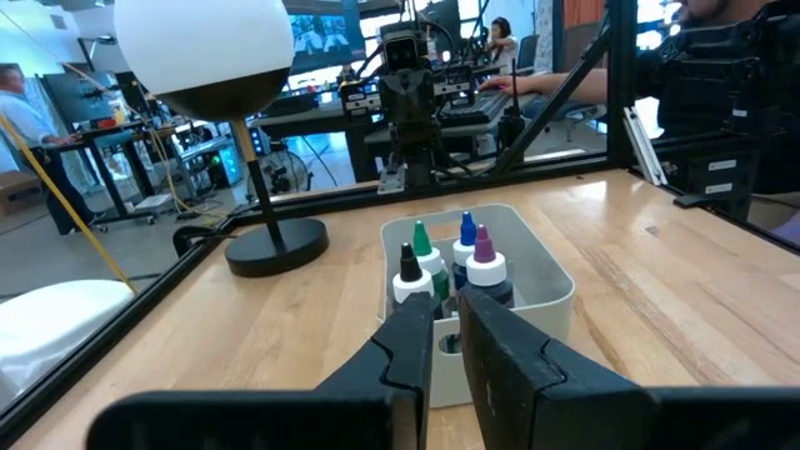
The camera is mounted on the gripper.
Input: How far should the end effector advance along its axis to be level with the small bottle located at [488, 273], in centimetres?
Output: 15.8 cm.
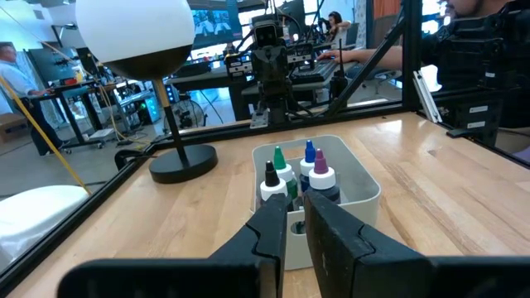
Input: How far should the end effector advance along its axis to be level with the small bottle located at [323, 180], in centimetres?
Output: 15.8 cm.
